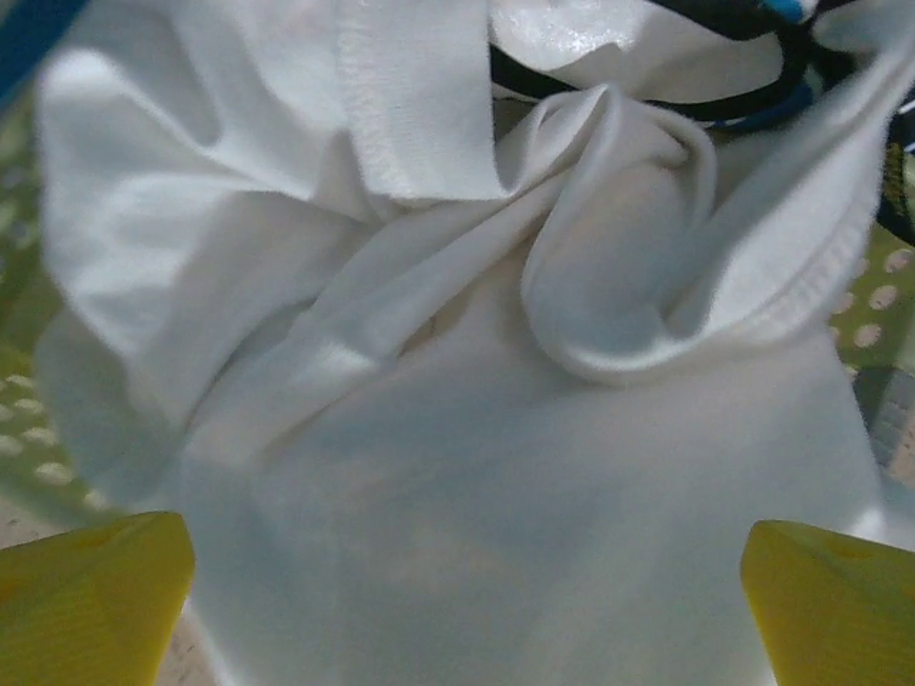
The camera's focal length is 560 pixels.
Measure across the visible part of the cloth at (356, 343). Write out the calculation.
Actual size ≈ 22.7 cm
Opposite edges: (42, 343), (828, 343)
Size in the image = 828 - 42 = 786 px
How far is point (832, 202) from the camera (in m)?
0.107
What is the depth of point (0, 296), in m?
0.198
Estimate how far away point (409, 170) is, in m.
0.121
